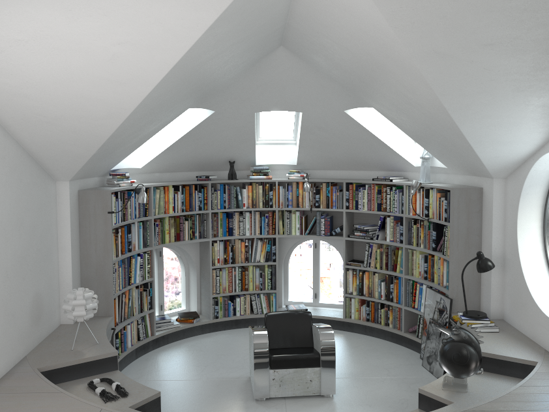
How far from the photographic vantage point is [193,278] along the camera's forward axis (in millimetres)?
8103

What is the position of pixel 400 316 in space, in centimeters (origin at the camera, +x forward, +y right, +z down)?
(739, 159, 140)

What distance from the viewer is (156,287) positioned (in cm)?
1629

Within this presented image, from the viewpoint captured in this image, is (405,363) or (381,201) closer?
(405,363)

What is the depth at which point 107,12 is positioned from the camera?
3.22 metres

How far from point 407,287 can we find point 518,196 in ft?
6.69

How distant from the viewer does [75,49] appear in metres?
3.57

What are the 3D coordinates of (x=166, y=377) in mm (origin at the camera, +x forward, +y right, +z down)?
(6374, -1179, 1867)

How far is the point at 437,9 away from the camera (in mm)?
3253

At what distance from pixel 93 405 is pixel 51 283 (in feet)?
6.38

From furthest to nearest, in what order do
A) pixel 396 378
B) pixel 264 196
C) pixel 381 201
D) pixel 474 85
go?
1. pixel 264 196
2. pixel 381 201
3. pixel 396 378
4. pixel 474 85

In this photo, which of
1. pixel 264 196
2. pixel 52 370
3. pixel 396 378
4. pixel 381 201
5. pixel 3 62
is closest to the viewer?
pixel 3 62

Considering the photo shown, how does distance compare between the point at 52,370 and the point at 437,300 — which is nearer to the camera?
the point at 52,370

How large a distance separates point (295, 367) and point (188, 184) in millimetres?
2883

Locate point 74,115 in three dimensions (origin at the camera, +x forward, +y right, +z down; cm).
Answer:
(443, -155, -70)

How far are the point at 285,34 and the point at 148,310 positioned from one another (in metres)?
3.77

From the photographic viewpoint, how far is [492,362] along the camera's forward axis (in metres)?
5.12

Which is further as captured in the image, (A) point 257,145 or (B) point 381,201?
(A) point 257,145

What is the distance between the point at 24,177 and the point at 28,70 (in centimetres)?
150

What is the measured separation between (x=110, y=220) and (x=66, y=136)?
153 centimetres

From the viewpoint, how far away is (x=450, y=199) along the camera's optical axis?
6.36m

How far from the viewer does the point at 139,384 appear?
4.89 meters

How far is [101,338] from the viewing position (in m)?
5.53
